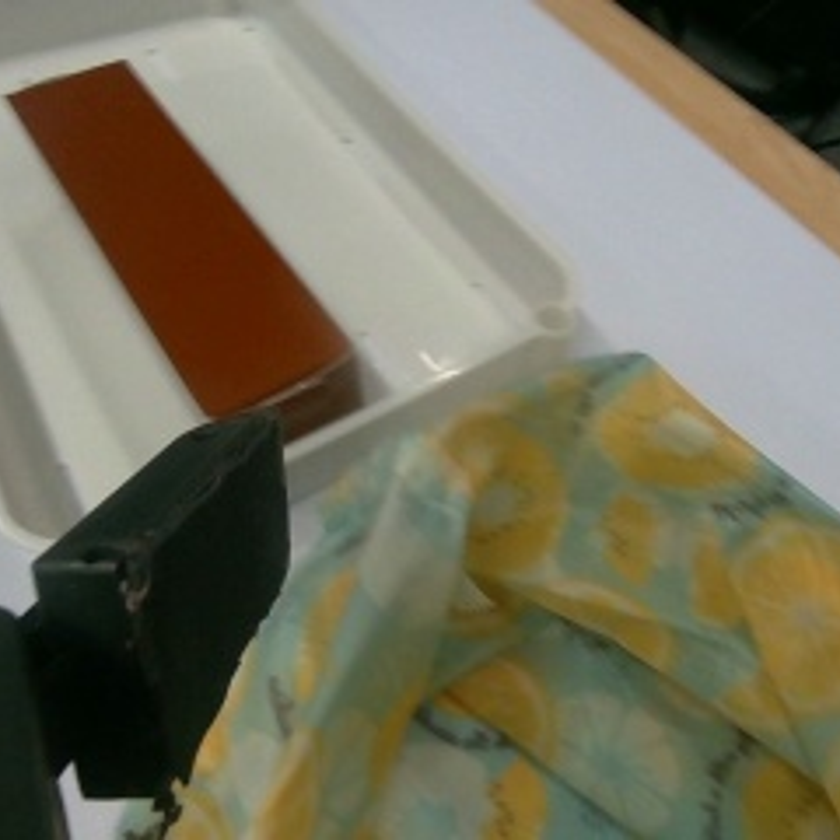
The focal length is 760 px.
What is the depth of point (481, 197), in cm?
31.4
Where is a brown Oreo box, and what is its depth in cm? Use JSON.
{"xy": [260, 351], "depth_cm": 22.8}
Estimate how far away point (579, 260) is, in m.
0.351
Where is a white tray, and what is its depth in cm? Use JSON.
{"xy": [439, 281], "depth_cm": 32.9}
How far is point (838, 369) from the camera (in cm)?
32.9
